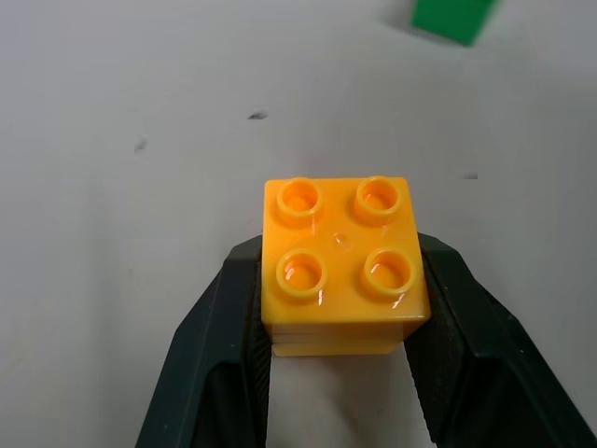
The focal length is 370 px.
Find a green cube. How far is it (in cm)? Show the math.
Location: (459, 21)
Edge pixels: (411, 22), (484, 22)
Size in the image = 484 - 411 = 73 px
Real size: about 3.1 cm
Depth = focal length * real size / size in the image = 370 * 3.1 / 73 = 15.7 cm
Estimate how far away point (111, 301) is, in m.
0.109
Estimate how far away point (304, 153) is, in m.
0.138
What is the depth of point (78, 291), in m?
0.111
